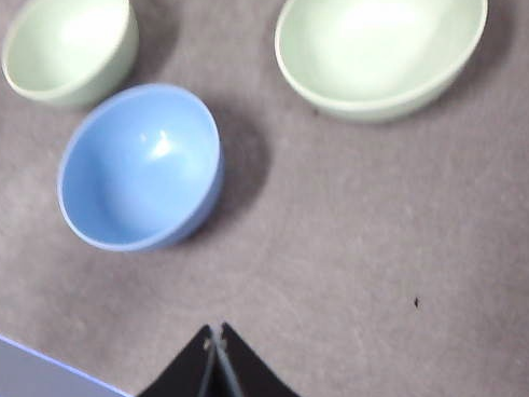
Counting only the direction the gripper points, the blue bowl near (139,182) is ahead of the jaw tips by 300 millimetres.
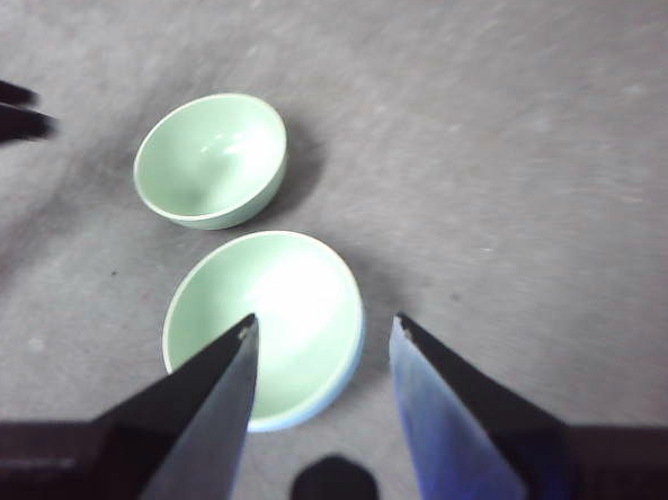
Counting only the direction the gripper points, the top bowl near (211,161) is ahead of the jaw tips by 369 millimetres.
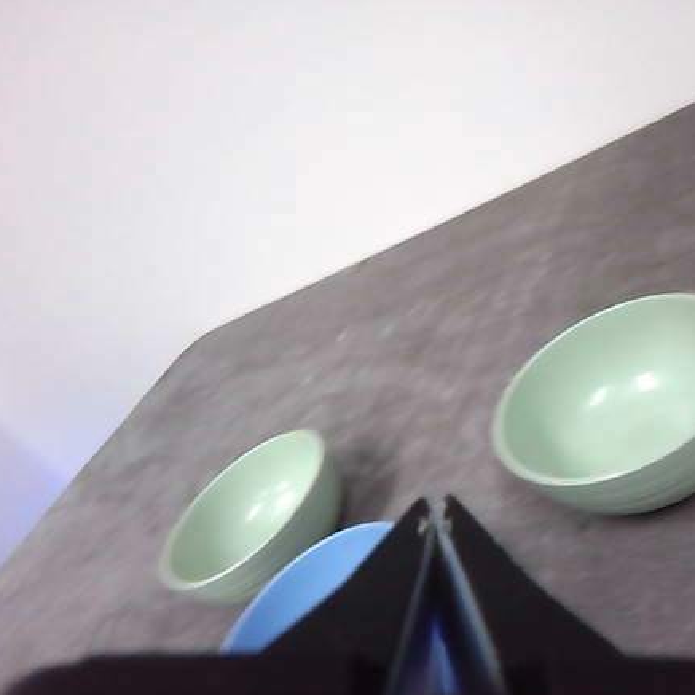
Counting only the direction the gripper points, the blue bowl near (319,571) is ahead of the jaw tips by 224 millimetres.
